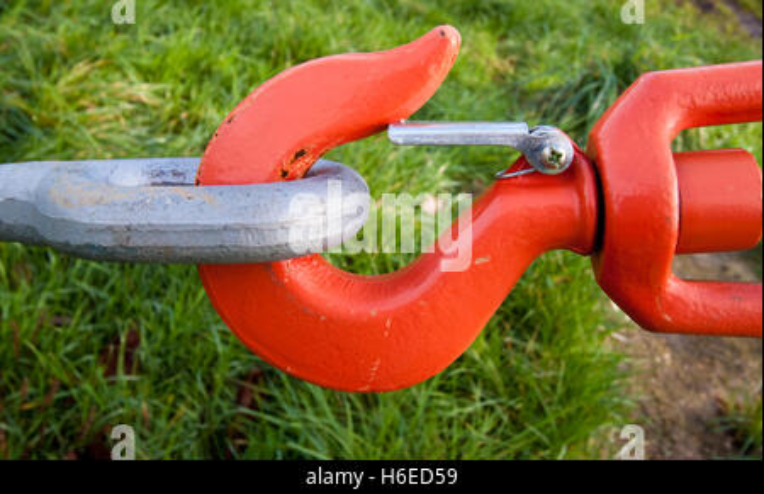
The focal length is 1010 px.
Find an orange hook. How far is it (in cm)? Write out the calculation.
Pixel: (404, 299)
Opposite edges: (238, 106), (483, 326)
Size in pixels = √((483 − 238)² + (326 − 106)²) = 329 px
Physical size ≈ 10.9 cm
Distance from the camera = focal length × physical size ÷ size in pixels = 1010 × 10.9 ÷ 329 = 33.5 cm
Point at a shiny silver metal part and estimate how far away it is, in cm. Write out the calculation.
Pixel: (493, 134)
Opposite edges: (387, 128), (573, 151)
Size in pixels = √((573 − 387)² + (151 − 128)²) = 187 px
Physical size ≈ 6.0 cm
Distance from the camera = focal length × physical size ÷ size in pixels = 1010 × 6.0 ÷ 187 = 32.4 cm
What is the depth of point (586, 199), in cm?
32.7
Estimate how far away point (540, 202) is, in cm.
33.2
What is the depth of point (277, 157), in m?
0.321
